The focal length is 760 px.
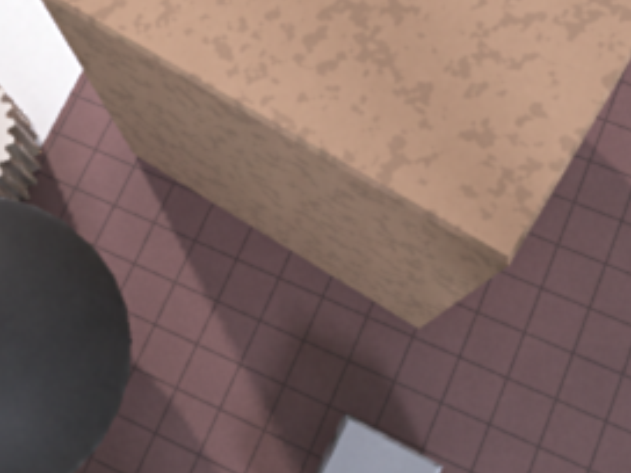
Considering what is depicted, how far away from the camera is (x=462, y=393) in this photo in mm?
190

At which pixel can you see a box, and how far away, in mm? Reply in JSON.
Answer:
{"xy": [367, 3], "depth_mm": 122}

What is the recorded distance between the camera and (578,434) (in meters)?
0.189

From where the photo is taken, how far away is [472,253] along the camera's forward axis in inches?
4.65

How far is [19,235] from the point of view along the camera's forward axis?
0.140 metres

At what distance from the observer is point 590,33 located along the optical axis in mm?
121

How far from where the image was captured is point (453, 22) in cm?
12.1
